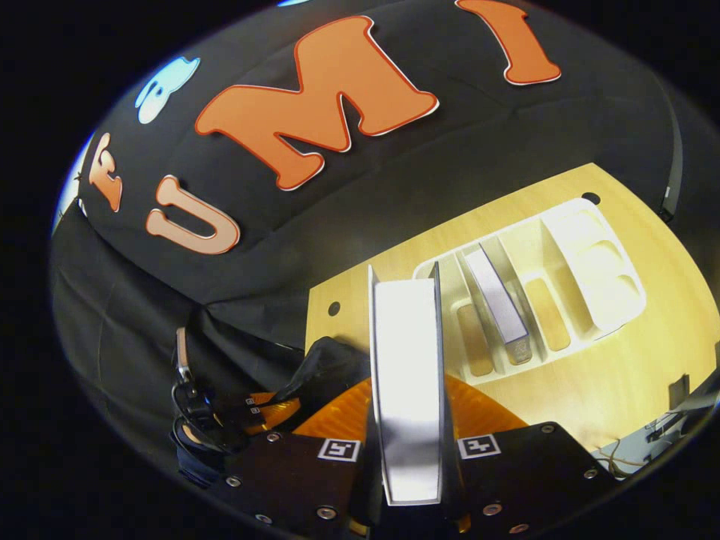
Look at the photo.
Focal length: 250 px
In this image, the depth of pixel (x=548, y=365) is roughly 0.314m.
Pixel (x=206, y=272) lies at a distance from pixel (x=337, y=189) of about 0.580m.
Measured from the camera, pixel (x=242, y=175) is 0.430m away.
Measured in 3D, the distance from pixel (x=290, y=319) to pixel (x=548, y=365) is 1.013m.
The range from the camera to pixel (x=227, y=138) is 0.341m.
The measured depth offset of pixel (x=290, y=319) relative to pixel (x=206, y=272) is 0.339m.
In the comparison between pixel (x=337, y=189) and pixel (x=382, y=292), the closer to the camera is pixel (x=382, y=292).
